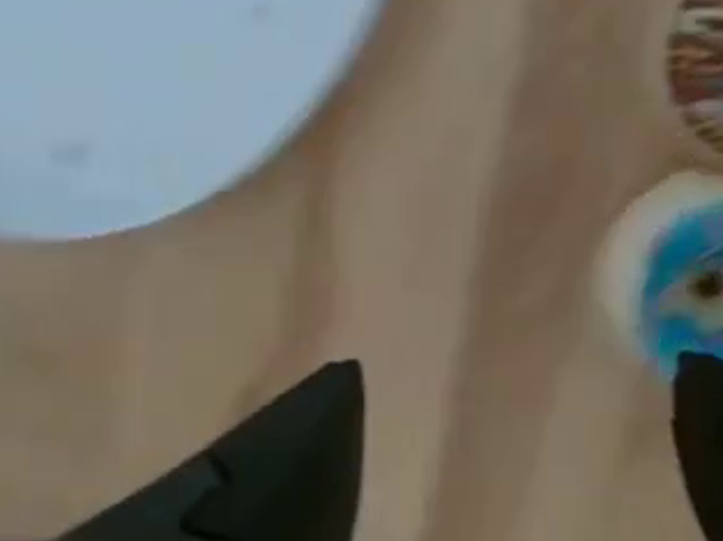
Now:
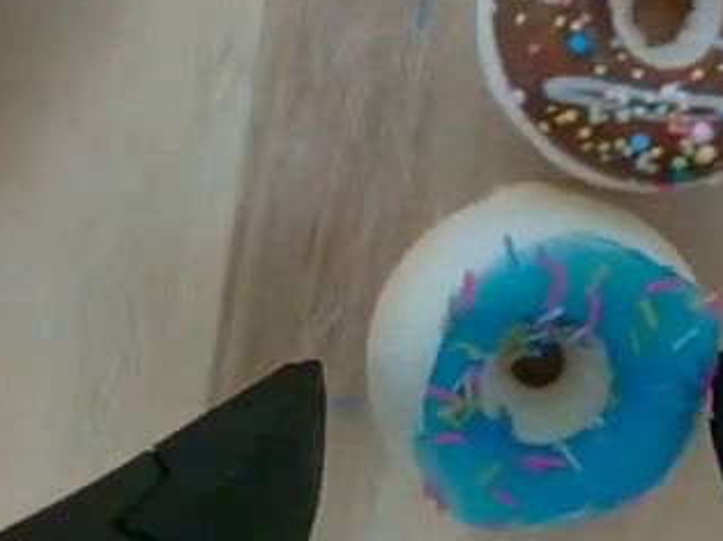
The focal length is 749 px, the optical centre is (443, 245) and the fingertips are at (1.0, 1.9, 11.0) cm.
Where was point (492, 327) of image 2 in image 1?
[676, 263]
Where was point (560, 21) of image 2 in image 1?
[705, 67]
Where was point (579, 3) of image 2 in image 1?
[717, 55]
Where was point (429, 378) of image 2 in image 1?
[640, 294]
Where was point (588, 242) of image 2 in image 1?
out of view
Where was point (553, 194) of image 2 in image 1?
[705, 177]
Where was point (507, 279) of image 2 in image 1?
[682, 235]
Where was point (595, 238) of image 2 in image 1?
out of view
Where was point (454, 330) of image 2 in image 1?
[652, 265]
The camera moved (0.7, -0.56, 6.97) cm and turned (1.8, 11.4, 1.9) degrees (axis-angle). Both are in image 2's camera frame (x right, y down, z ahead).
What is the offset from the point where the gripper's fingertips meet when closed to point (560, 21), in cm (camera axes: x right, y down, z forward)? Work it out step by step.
Same point in image 1: (705, 67)
Lens distortion: small
With the camera's turn undone = (705, 67) rotated by (-1.8, -11.4, -1.9) degrees = (540, 94)
Parallax in y = 94 - 21 = 73 px
Pixels from centre = 94 - 245 = -151 px
Depth = (focal length × move down - pixels from centre × move ahead) / parallax = (749 × (-0.56) - (-151) × 6.97) / 73 = (-419.44 - (-1052.47)) / 73 = 633.03 / 73 = 8.7 cm
Right of the camera = (x - centre x) × depth / focal length = (560 - 443) × 8.7 / 749 = 1.4 cm
Down from the camera = (y - centre y) × depth / focal length = (21 - 245) × 8.7 / 749 = -2.6 cm
Offset = (right, down, depth) - fingertips = (1.4, -2.6, 8.7) - (1.0, 1.9, 11.0) = (0.4, -4.5, -2.3) cm
Between the fingers? no
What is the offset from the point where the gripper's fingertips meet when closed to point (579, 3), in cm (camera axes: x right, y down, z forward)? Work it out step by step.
Same point in image 1: (717, 55)
Lens distortion: small
With the camera's turn undone = (717, 55) rotated by (-1.8, -11.4, -1.9) degrees = (551, 82)
Parallax in y = 82 - 3 = 79 px
Pixels from centre = 82 - 245 = -163 px
Depth = (focal length × move down - pixels from centre × move ahead) / parallax = (749 × (-0.56) - (-163) × 6.97) / 79 = (-419.44 - (-1136.11)) / 79 = 716.67 / 79 = 9.1 cm
Right of the camera = (x - centre x) × depth / focal length = (579 - 443) × 9.1 / 749 = 1.7 cm
Down from the camera = (y - centre y) × depth / focal length = (3 - 245) × 9.1 / 749 = -2.9 cm
Offset = (right, down, depth) - fingertips = (1.7, -2.9, 9.1) - (1.0, 1.9, 11.0) = (0.7, -4.8, -1.9) cm
Between the fingers? no
